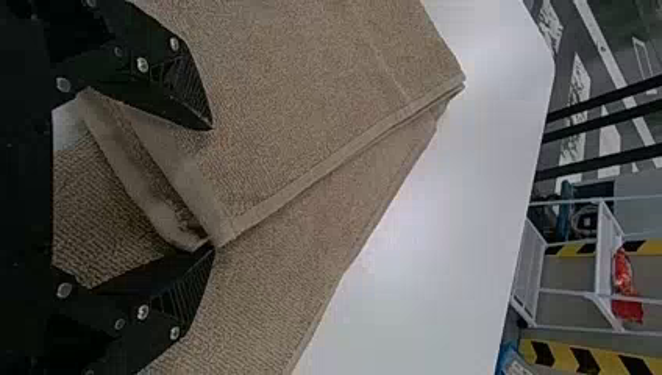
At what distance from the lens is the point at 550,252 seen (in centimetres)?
211.8

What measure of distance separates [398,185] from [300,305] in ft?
0.46

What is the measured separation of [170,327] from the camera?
149mm

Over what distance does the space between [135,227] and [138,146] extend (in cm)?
4.5

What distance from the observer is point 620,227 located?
6.310 ft

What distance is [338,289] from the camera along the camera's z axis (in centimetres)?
24.8

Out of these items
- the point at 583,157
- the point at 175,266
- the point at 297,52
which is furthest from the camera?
the point at 583,157

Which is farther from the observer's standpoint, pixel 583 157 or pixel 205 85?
pixel 583 157

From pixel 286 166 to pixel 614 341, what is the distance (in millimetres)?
2046

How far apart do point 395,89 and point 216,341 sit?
25.2 cm

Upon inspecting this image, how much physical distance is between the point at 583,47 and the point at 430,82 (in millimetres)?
4362

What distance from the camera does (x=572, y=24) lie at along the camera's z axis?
351.3cm

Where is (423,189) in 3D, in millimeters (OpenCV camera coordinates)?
(85, 4, 328)

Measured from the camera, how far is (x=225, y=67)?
0.751ft

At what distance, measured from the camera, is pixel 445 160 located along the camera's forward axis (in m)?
0.36

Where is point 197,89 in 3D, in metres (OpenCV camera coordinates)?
(-0.071, -0.049, 0.173)

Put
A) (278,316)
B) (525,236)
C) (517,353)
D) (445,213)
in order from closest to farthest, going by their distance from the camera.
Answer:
(278,316) → (445,213) → (517,353) → (525,236)

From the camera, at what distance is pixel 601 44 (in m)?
4.06

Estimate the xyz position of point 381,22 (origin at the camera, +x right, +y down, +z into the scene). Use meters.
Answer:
(0.045, -0.160, 0.331)

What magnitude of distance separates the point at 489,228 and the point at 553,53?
342.9cm

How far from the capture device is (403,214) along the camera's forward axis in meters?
0.30

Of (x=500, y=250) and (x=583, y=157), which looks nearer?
(x=500, y=250)

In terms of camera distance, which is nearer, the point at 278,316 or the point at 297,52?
the point at 278,316
